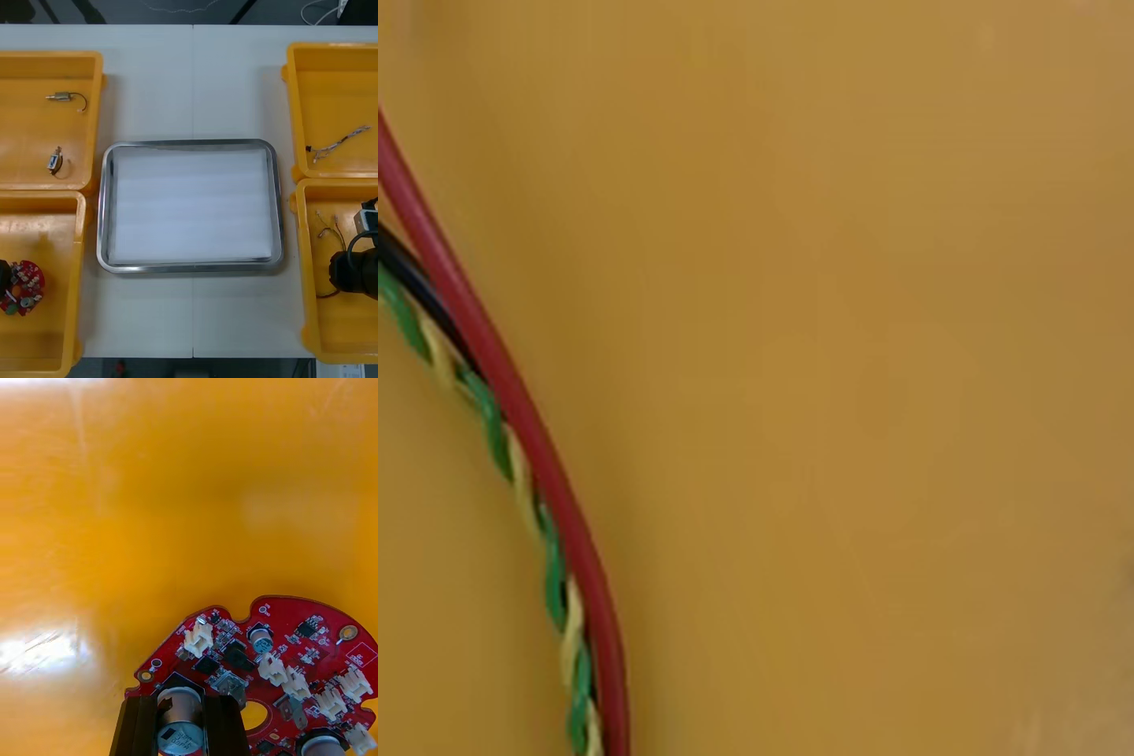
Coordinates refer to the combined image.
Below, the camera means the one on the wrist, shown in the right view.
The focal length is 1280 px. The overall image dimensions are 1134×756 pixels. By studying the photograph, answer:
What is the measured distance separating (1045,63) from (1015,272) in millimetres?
13

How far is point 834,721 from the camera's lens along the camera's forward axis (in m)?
0.094

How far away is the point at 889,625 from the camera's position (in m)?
0.093

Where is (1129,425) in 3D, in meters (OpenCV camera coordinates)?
(0.026, 0.003, 0.092)

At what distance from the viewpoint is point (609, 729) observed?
9.0cm

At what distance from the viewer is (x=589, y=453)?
0.088 m

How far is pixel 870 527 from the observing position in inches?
3.59

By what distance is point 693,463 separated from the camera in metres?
0.089

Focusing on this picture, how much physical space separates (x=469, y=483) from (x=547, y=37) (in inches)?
1.18

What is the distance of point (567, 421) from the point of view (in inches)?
3.43

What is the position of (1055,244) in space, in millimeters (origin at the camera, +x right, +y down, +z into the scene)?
(20, -9, 89)

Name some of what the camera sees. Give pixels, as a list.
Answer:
- cable (538, 511)

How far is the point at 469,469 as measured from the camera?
87 millimetres

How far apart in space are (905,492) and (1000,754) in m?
0.022

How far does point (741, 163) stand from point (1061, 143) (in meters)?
0.021
